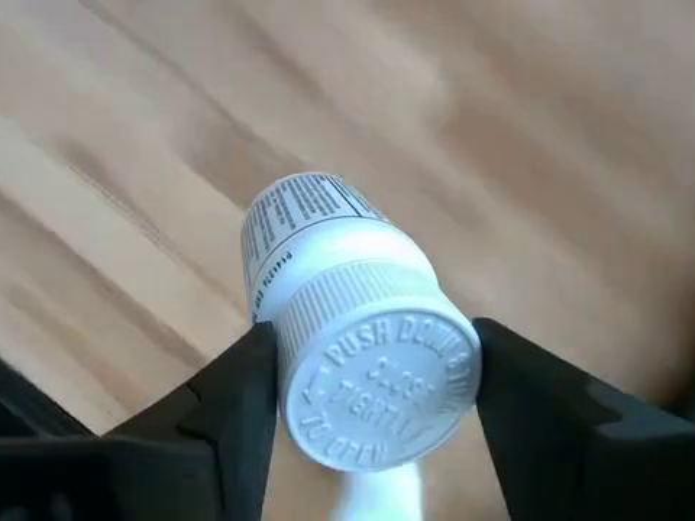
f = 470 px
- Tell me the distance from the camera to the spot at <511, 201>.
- 0.264 m
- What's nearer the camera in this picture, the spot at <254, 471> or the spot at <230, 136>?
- the spot at <254, 471>
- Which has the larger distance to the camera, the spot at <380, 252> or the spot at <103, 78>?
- the spot at <103, 78>
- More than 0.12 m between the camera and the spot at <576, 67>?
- yes
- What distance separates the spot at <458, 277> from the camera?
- 0.273 m
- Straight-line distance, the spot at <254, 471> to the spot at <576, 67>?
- 0.261 m
